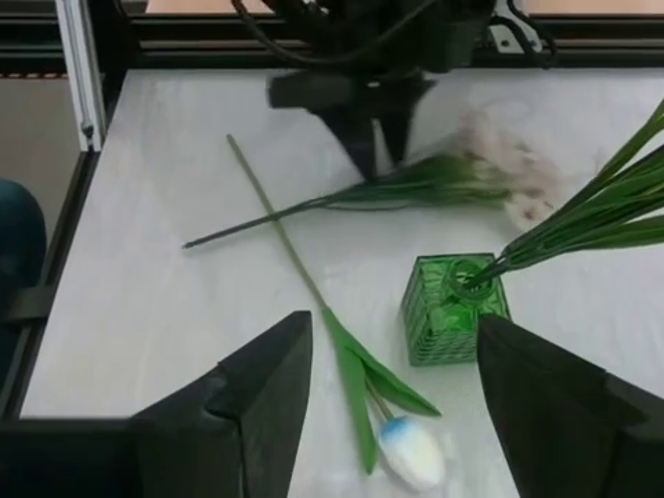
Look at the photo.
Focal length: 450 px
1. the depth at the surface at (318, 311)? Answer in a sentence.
The z-distance from the camera to the surface at (318, 311) is 33.2 cm.
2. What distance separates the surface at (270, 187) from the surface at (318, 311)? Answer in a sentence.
Measured in 3D, the distance from the surface at (270, 187) to the surface at (318, 311) is 12.5 cm.
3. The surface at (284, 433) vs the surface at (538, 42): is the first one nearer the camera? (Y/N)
Y
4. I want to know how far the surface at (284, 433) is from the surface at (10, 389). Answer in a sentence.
The vector from the surface at (284, 433) to the surface at (10, 389) has a length of 31.3 cm.
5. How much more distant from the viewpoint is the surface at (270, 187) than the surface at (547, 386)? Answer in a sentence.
The surface at (270, 187) is farther from the camera than the surface at (547, 386) by 32.0 cm.
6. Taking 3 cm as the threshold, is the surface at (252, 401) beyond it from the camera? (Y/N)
Y
